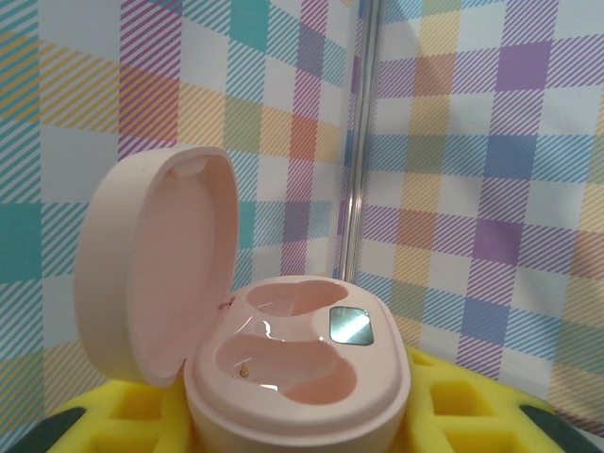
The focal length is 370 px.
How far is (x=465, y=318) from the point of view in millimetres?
823

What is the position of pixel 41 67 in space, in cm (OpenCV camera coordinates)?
(-27.8, -17.5, 40.0)

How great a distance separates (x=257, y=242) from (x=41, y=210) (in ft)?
1.21

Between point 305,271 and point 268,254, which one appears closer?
point 268,254

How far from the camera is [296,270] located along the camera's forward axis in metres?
0.83

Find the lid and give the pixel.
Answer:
(156, 265)

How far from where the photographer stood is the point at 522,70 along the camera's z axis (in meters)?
0.73

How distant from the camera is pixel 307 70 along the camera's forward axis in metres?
0.76

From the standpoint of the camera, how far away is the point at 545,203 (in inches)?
28.39

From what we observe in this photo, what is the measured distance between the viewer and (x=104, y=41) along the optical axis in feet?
1.47

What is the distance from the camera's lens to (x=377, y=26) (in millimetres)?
891

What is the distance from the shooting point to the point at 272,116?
2.292 feet

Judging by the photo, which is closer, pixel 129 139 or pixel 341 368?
pixel 341 368

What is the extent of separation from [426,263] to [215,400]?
34.42 inches

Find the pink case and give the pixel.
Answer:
(297,378)

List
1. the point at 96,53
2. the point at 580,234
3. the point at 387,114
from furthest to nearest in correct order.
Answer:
the point at 387,114 > the point at 580,234 > the point at 96,53

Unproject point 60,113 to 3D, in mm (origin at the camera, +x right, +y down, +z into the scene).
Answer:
(-271, -131, 422)

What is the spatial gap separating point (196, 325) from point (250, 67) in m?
0.63

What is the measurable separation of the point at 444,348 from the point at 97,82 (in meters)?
0.85
